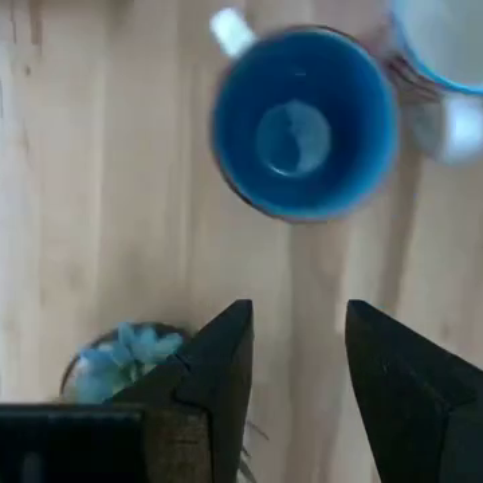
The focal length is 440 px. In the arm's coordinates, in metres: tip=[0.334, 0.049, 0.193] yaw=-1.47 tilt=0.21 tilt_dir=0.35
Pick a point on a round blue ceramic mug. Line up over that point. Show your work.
Round blue ceramic mug: pixel (302, 124)
Going straight down, the gripper lands at: (296, 232)
Error right in the picture ≈ 0.003 m
Error up in the picture ≈ 0.074 m
Picture right, in the arm's axes = (cos(yaw), sin(yaw)) = (cos(-1.47), sin(-1.47)) = (0.101, -0.995)
Picture up, in the arm's axes = (-sin(yaw), cos(yaw)) = (0.995, 0.101)
Move = error right · picture right + error up · picture up = 0.003 · (0.101, -0.995) + 0.074 · (0.995, 0.101) = (0.074, 0.004) m
Goal = tip + move = (0.334, 0.049) + (0.074, 0.004) = (0.408, 0.053) m
Distance to move = √(0.074² + 0.004²) = 0.074 m
Lined up before moving (within 0.02 m)? 0.074 ≥ 0.02, so no
